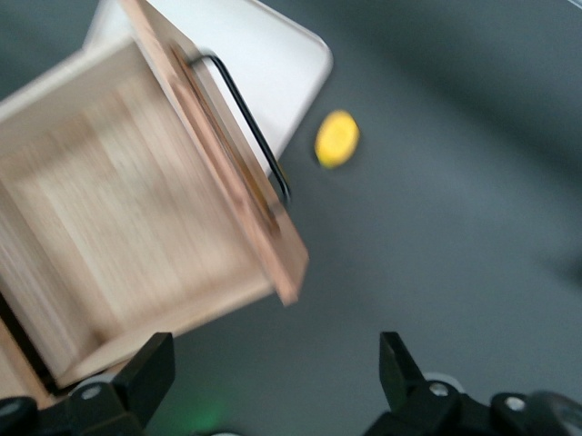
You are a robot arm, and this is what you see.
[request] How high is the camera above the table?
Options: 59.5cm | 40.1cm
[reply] 59.5cm
